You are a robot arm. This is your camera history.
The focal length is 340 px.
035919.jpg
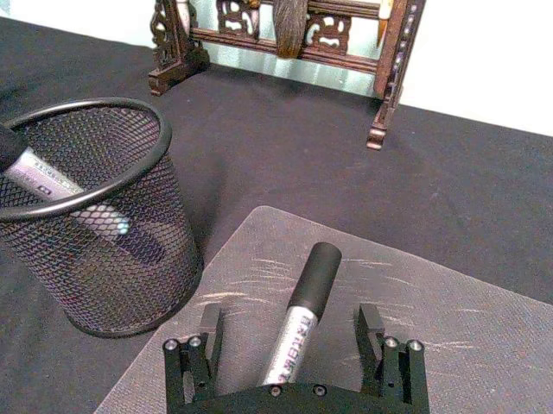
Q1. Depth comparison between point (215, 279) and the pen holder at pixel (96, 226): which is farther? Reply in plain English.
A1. Point (215, 279), I'd say.

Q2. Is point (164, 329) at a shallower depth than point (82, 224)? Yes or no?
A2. no

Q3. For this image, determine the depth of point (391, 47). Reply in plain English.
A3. Depth: 11.4 inches.

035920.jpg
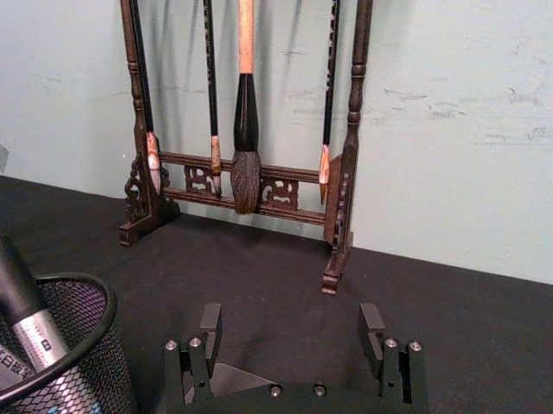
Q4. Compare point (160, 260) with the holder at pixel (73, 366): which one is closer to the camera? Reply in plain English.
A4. The holder at pixel (73, 366) is the nearer one.

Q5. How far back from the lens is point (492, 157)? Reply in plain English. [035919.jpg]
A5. Roughly 11.9 inches from the viewpoint.

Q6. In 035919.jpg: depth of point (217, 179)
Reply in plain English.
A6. Close to 11.0 inches.

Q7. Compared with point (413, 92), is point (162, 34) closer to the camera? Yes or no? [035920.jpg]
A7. no

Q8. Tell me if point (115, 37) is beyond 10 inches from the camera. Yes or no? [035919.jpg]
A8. yes

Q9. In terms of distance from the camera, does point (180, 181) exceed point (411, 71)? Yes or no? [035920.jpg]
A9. yes

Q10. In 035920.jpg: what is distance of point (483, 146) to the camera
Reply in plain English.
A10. About 12.7 inches from the camera.

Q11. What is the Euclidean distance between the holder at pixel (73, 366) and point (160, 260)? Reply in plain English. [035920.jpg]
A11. roughly 10.0 inches

